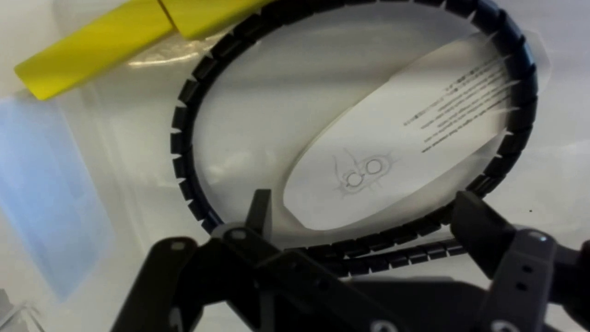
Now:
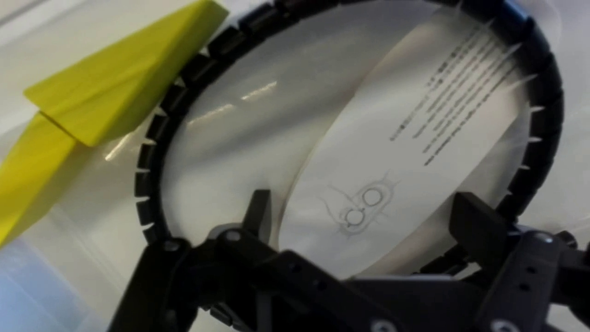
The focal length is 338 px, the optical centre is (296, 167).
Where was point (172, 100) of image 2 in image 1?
[251, 27]
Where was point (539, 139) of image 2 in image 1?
[501, 157]
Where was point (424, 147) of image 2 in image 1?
[426, 138]
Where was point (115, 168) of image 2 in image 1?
[163, 70]
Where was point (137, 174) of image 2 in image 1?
[187, 81]
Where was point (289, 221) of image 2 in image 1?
[298, 166]
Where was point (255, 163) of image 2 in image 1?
[290, 107]
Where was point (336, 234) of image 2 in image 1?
[331, 188]
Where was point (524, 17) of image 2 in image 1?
[531, 63]
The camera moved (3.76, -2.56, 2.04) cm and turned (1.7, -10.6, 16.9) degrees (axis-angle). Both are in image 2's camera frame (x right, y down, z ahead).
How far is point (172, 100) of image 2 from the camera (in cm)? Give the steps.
In image 1: (251, 27)
Lens distortion: small
Corrected for the turn = (251, 27) rotated by (-1.7, 10.6, -16.9) degrees = (277, 50)
Disparity in x = 277 − 172 = 105 px
Pixels from centre = 277 − 296 = -19 px
Depth = (focal length × move right − pixels from centre × move ahead) ÷ disparity = (338 × 3.76 − (-19) × 2.04) ÷ 105 = (1270.88 − (-38.76)) ÷ 105 = 1309.64 ÷ 105 = 12.5 cm
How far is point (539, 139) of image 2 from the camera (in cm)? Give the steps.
In image 1: (501, 157)
Lens distortion: small
Corrected for the turn = (501, 157) rotated by (-1.7, 10.6, -16.9) degrees = (584, 89)
Disparity in y = 89 − 139 = -50 px
Pixels from centre = 89 − 167 = -78 px
Depth = (focal length × move down − pixels from centre × move ahead) ÷ disparity = (338 × (-2.56) − (-78) × 2.04) ÷ (-50) = (-865.28 − (-159.12)) ÷ (-50) = -706.16 ÷ (-50) = 14.1 cm
